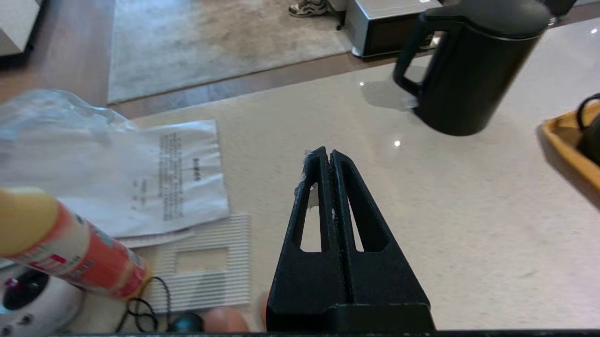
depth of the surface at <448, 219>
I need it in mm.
438 mm
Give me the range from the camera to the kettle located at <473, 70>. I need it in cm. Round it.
43 cm
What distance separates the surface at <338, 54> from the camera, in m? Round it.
1.91 m
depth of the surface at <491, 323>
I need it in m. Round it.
0.36 m
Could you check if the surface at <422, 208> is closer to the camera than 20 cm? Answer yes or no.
no
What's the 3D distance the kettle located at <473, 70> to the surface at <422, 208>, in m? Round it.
0.21 m
